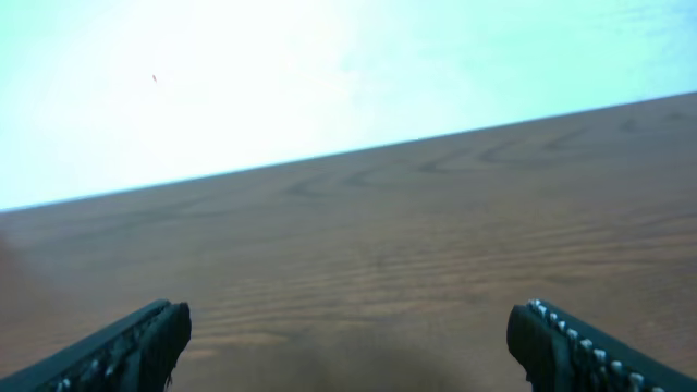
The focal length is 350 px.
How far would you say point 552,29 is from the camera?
547mm

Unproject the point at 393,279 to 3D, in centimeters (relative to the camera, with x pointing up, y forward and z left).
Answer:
(-8.2, 35.2, -4.2)

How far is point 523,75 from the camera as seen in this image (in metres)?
0.580

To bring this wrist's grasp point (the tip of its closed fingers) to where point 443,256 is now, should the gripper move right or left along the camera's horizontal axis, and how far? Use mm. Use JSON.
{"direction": "right", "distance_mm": 98}

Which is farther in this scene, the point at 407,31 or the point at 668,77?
the point at 668,77

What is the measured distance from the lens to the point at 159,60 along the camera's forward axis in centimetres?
49.9

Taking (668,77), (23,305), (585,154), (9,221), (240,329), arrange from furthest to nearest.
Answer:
1. (668,77)
2. (9,221)
3. (585,154)
4. (23,305)
5. (240,329)

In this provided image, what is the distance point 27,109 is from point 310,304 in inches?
20.42

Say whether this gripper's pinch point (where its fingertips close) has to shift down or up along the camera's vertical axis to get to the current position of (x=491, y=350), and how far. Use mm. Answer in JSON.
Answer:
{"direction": "down", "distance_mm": 88}

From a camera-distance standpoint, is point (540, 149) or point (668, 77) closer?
point (540, 149)

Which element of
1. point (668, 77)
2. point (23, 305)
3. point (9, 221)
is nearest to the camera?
point (23, 305)

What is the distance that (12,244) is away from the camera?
491mm

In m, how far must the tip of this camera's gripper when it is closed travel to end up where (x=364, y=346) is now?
0.219

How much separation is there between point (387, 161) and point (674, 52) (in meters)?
0.529

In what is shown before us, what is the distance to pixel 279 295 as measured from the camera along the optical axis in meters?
0.353

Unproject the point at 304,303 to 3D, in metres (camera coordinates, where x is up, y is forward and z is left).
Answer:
(-0.103, 0.341, 0.045)

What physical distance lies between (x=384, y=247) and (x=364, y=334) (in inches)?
4.41

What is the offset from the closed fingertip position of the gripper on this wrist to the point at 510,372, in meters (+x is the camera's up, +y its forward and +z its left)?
(-0.097, 0.165, -0.119)

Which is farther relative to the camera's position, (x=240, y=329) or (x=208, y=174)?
(x=208, y=174)

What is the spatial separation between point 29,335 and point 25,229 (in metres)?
0.256

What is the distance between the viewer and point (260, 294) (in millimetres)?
357

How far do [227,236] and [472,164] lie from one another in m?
0.356

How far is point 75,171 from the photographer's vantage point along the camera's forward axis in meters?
0.564

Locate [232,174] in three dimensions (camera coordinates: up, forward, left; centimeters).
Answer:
(3.6, 58.9, 19.8)

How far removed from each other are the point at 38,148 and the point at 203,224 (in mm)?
310

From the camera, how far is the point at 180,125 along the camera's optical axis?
0.549m

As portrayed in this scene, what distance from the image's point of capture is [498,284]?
1.083ft
